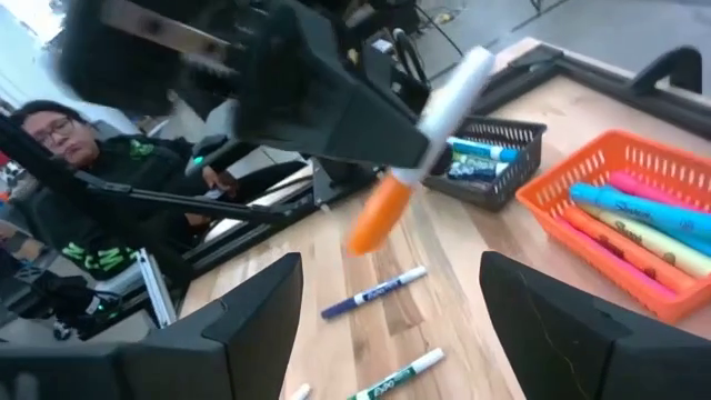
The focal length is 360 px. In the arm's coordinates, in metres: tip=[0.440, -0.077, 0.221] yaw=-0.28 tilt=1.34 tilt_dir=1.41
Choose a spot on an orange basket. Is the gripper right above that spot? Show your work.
Orange basket: pixel (622, 222)
Going straight down, the gripper lands: below the picture
Gap right in the picture ~ 0.142 m
Gap up in the picture ~ 0.158 m
Picture right, in the arm's axes = (cos(yaw), sin(yaw)) = (cos(-0.28), sin(-0.28)) = (0.961, -0.276)
Picture up, in the arm's axes = (-sin(yaw), cos(yaw)) = (0.276, 0.961)
Move = gap right * picture right + gap up * picture up = 0.142 * (0.961, -0.276) + 0.158 * (0.276, 0.961) = (0.180, 0.113) m
Goal = tip + move = (0.440, -0.077) + (0.180, 0.113) = (0.620, 0.036) m
Length of the move = sqrt(0.180**2 + 0.113**2) = 0.213 m
Lined up (within 0.02 m)? 0.213 >= 0.02, so no
